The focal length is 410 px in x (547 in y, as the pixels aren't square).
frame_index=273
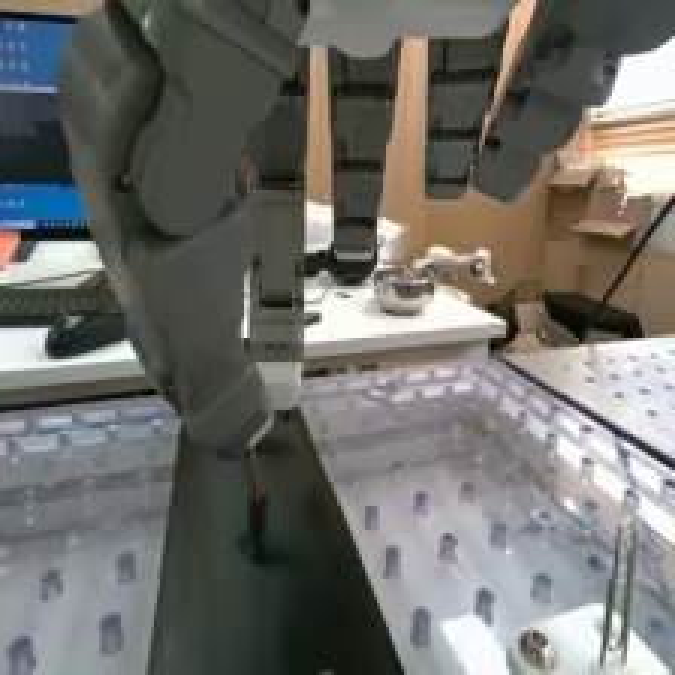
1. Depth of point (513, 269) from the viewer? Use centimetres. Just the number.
308.4
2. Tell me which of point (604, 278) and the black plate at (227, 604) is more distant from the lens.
point (604, 278)
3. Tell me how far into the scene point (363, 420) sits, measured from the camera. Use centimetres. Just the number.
26.1
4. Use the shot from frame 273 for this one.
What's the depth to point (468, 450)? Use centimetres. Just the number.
23.3
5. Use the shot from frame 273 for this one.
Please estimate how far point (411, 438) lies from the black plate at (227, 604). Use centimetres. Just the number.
13.8
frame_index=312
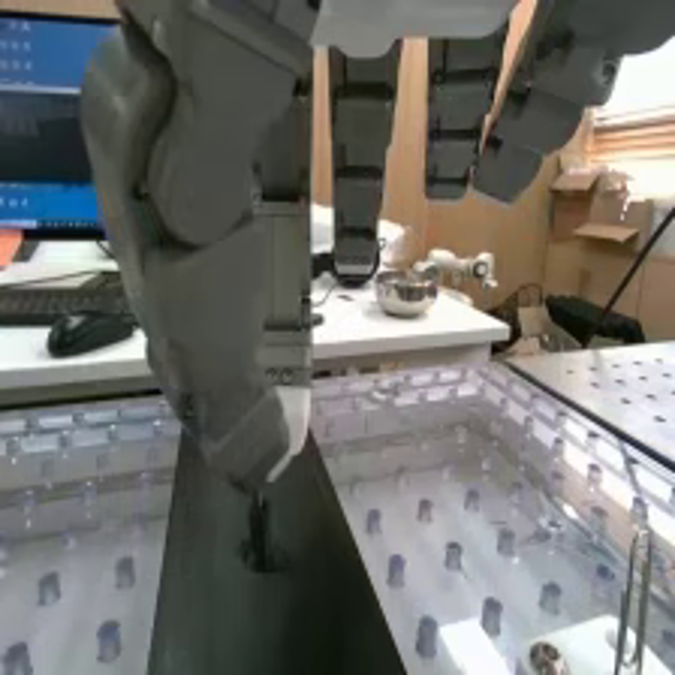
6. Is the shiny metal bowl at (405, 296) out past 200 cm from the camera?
Nope.
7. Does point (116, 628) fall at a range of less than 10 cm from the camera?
Nope.
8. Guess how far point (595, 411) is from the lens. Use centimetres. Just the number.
27.7
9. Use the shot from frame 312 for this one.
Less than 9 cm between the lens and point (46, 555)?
Nope.
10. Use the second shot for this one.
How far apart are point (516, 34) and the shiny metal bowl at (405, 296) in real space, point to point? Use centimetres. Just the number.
268.8
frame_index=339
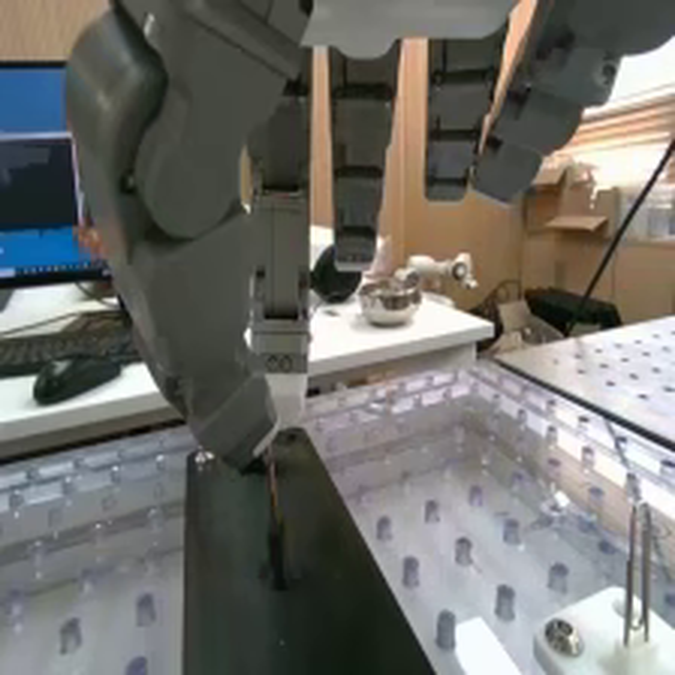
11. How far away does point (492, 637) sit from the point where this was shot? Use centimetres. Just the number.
13.7
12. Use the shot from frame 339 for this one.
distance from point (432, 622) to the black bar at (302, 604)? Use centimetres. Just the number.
4.6
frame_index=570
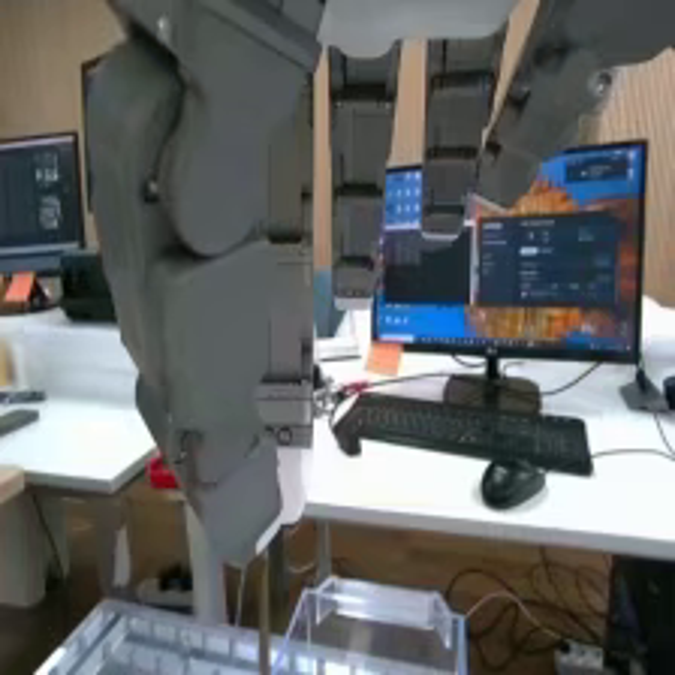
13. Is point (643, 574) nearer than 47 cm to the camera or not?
Nope.
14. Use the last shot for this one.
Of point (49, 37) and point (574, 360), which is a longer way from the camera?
point (49, 37)
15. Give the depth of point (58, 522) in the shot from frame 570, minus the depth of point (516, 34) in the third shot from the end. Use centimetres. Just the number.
-95.2
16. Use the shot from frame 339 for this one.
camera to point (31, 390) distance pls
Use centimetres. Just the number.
58.0
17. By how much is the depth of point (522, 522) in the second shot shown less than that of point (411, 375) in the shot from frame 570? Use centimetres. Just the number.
90.2
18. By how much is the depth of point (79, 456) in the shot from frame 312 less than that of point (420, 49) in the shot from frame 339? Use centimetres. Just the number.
241.8
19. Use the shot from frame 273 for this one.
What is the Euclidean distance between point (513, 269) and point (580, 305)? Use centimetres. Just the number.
85.9
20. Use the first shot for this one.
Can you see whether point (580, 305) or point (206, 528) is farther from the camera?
point (580, 305)
